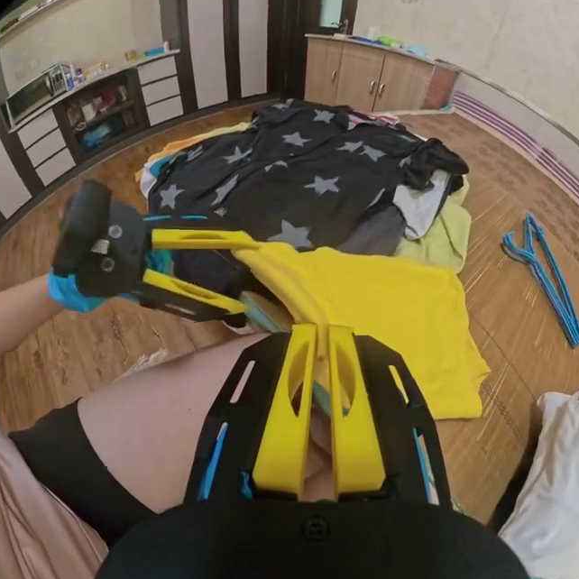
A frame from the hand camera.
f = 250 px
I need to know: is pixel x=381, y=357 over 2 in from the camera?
yep
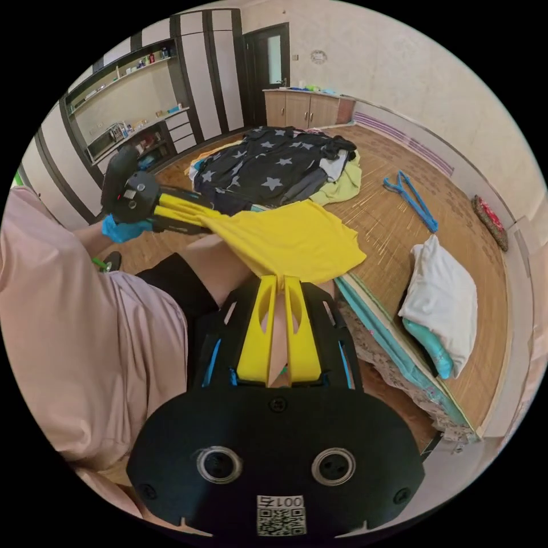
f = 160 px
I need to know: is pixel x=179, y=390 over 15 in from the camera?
nope
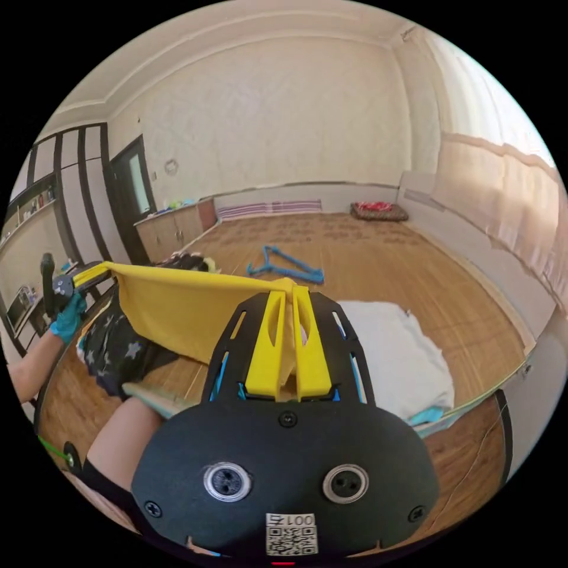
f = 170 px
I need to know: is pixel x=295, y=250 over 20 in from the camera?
yep
